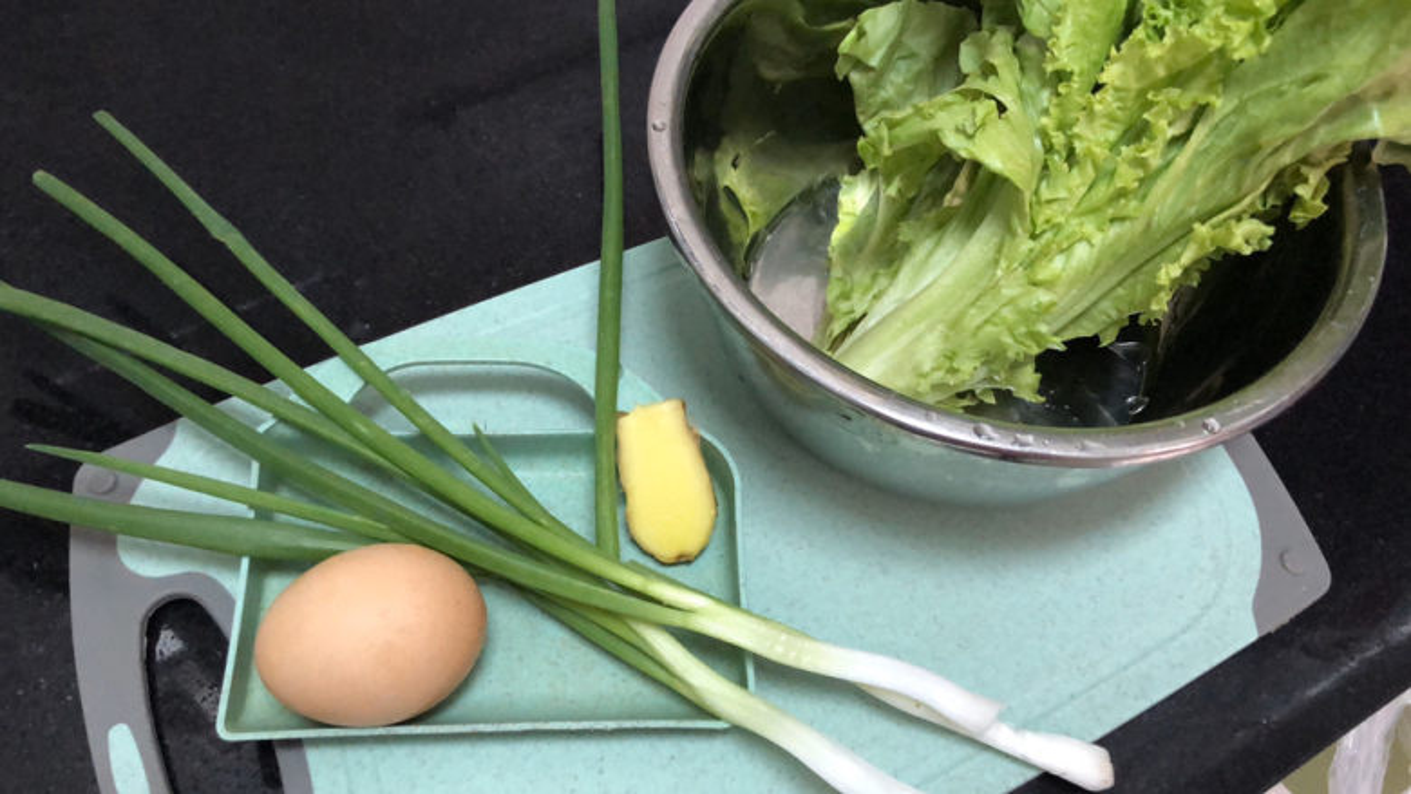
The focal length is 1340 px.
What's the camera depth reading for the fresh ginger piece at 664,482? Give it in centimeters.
35.7
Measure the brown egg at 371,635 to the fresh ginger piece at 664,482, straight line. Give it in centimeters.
8.7
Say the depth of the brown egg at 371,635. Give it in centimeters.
31.4
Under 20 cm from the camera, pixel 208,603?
No.
